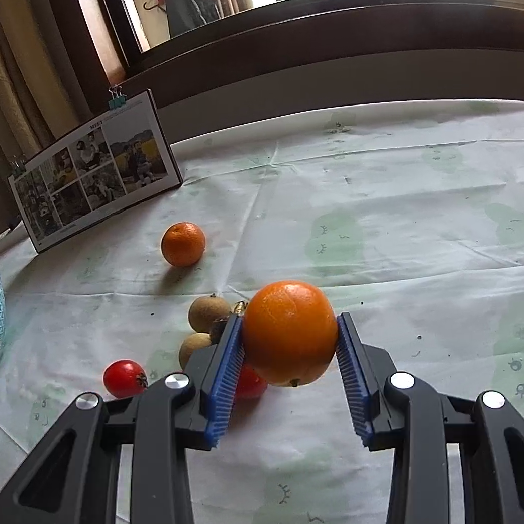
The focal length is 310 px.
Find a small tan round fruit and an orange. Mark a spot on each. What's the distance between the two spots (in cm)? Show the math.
Small tan round fruit: at (210, 307), depth ≈ 18.8 cm
Orange: at (288, 323), depth ≈ 10.3 cm
Offset in the image plane ≈ 5.1 cm
Depth offset = 18.8 − 10.3 = 8.5 cm
Straight-line distance = √(offset in the image plane² + depth offset²) = √(5.1² + 8.5²) = 9.9 cm
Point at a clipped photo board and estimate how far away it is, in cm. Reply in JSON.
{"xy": [112, 162], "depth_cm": 37.0}
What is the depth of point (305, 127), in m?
0.409
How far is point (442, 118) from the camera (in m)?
0.356
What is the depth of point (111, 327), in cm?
22.5
